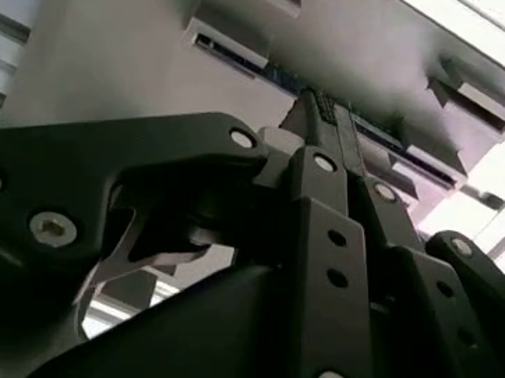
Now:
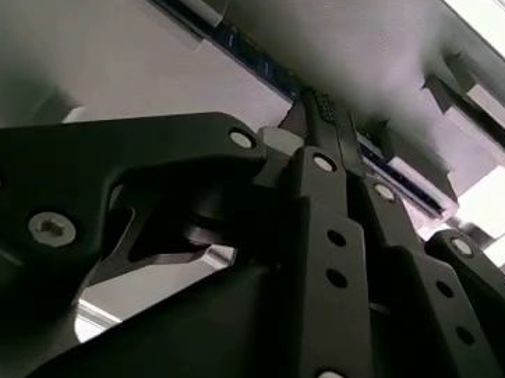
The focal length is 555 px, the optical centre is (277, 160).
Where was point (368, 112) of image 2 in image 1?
[388, 112]
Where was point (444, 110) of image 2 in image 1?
[443, 105]
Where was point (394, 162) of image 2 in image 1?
[410, 149]
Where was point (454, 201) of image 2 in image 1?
[464, 175]
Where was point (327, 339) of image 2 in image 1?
on the gripper
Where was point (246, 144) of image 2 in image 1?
on the gripper
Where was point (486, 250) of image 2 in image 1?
[502, 212]
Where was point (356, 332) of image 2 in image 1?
on the gripper
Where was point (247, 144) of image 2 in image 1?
on the gripper
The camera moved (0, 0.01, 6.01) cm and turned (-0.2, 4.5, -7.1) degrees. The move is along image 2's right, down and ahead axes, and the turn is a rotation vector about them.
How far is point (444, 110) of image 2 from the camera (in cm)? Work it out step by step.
Match in image 1: (443, 105)
Lens distortion: small
Corrected for the turn = (443, 105) rotated by (0.2, -4.5, 7.1) degrees = (402, 122)
Parallax in x = 402 - 444 = -42 px
Pixels from centre = 402 - 277 = 125 px
Depth = (focal length * move right - pixels from centre * move ahead) / parallax = (555 * 0 - 125 * 6.01) / (-42) = (0 - 751.25) / (-42) = -751.25 / (-42) = 17.9 cm
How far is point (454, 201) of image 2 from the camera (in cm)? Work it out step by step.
Match in image 1: (464, 175)
Lens distortion: small
Corrected for the turn = (464, 175) rotated by (0.2, -4.5, 7.1) degrees = (414, 193)
Parallax in x = 414 - 454 = -40 px
Pixels from centre = 414 - 277 = 137 px
Depth = (focal length * move right - pixels from centre * move ahead) / parallax = (555 * 0 - 137 * 6.01) / (-40) = (0 - 823.37) / (-40) = -823.37 / (-40) = 20.6 cm
